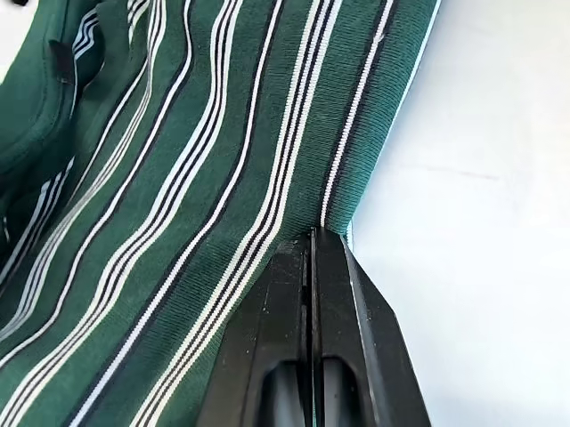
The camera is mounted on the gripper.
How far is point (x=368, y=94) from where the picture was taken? 0.090 m from the camera.
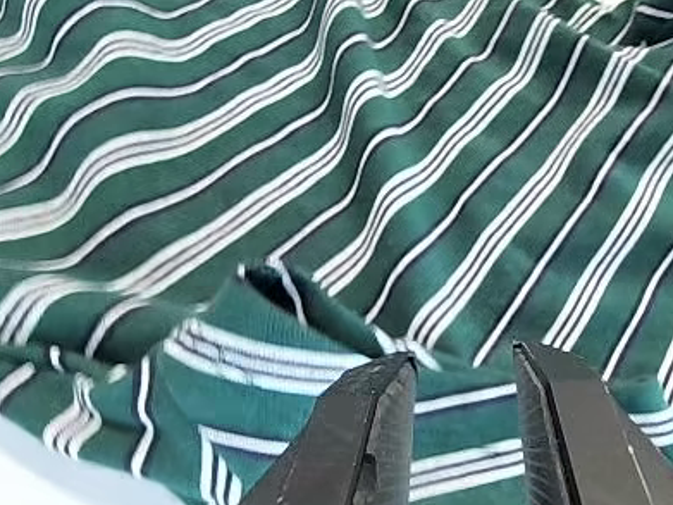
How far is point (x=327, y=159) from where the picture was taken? 0.241 m from the camera.
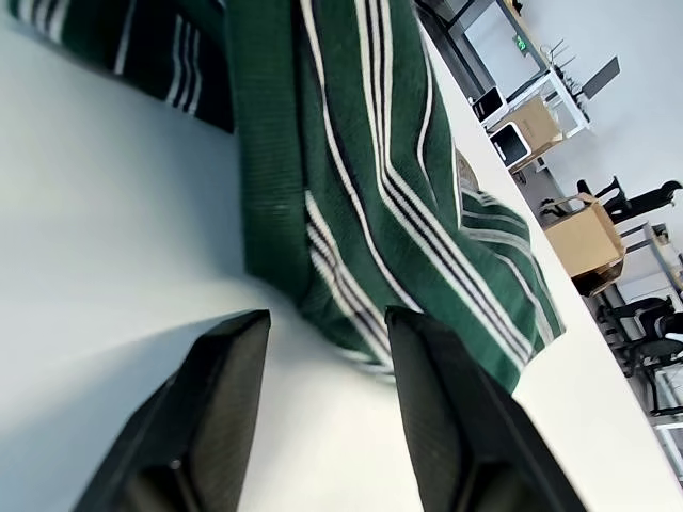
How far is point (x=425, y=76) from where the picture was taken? 0.146 m from the camera.
